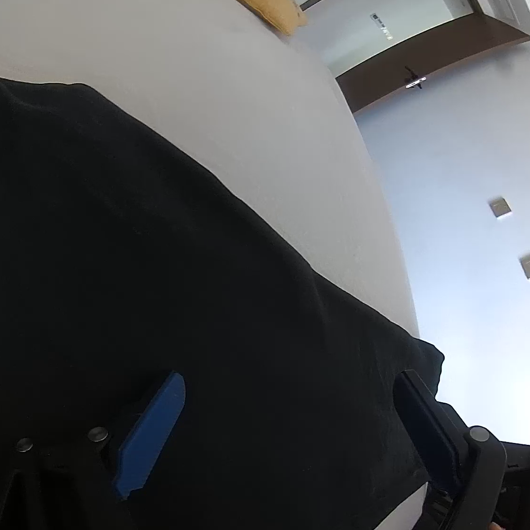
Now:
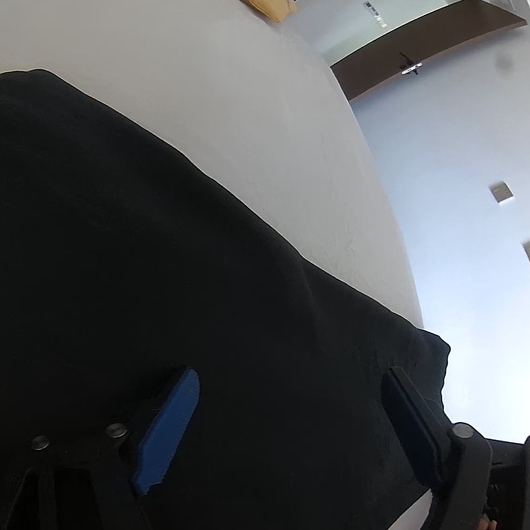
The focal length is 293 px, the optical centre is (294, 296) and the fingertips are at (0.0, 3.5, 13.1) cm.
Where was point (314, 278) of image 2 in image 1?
[322, 287]
